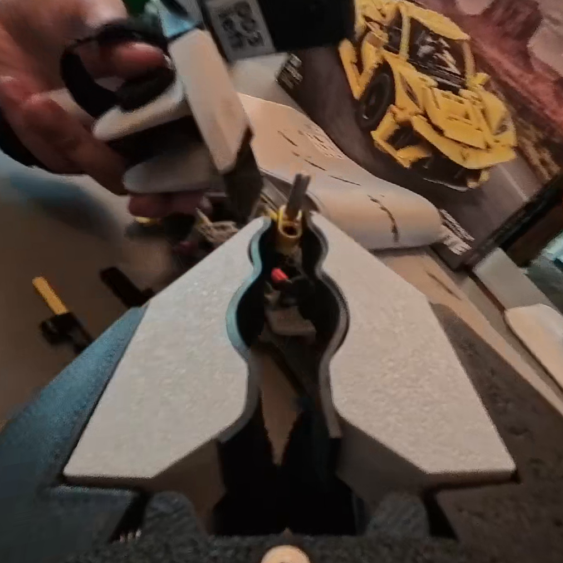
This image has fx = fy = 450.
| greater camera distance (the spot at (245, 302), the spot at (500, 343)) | The spot at (500, 343) |
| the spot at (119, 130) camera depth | 173 mm |
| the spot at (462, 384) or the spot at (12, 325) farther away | The spot at (12, 325) |
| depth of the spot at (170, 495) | 62 mm |
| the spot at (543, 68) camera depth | 416 mm |
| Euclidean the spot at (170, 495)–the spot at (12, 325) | 167 mm |
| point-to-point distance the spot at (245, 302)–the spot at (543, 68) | 460 mm |
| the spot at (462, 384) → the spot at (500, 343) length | 397 mm |
